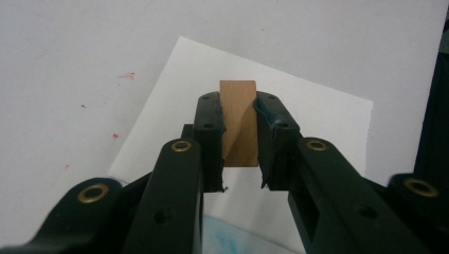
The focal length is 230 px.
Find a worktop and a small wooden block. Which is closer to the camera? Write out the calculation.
Worktop: pixel (79, 48), depth ≈ 16.7 cm
Small wooden block: pixel (239, 113), depth ≈ 10.6 cm
Depths: 10.6 < 16.7
Answer: small wooden block
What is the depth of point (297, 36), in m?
0.170
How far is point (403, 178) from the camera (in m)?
0.067
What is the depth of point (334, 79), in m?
0.160
